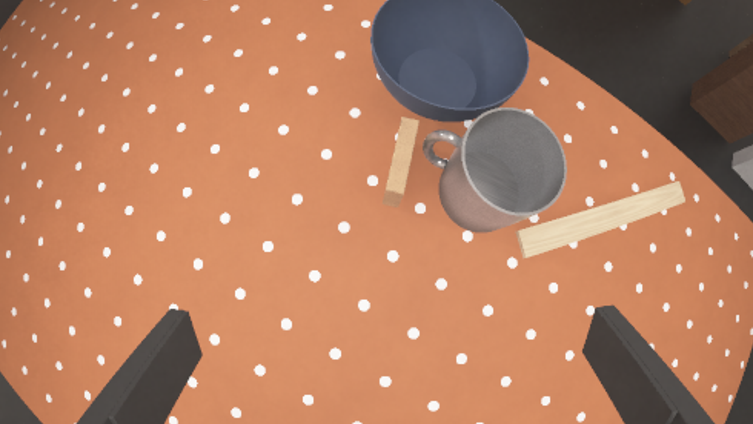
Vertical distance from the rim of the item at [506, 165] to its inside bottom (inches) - 4 in
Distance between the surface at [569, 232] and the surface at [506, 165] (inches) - 4 in
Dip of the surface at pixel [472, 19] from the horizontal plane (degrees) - 71°
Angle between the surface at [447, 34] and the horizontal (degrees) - 54°
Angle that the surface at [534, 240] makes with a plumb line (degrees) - 90°
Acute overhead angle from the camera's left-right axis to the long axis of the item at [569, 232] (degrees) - 15°
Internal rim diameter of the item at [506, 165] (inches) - 4 in
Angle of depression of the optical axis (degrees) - 78°
